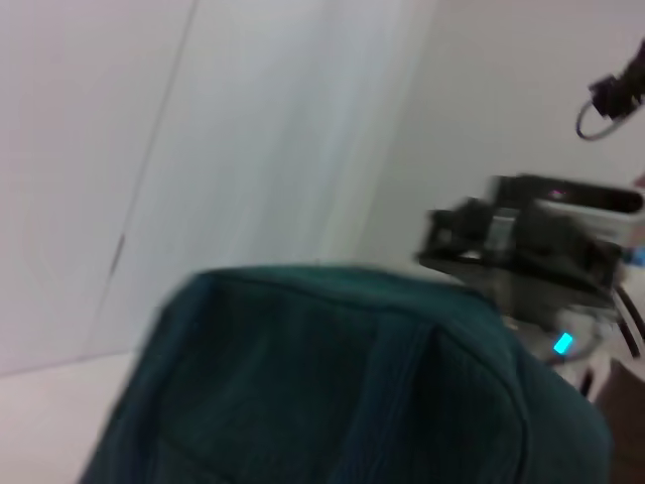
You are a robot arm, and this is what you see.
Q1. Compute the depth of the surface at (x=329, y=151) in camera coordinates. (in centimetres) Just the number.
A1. 120.1

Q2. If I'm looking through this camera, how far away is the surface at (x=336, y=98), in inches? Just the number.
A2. 45.0

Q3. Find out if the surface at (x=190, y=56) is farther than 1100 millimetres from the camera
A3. no

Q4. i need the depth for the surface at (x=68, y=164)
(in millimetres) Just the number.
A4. 552

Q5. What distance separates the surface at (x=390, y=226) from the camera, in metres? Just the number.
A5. 1.691

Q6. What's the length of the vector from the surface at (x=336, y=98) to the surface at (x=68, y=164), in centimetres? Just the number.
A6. 67.6

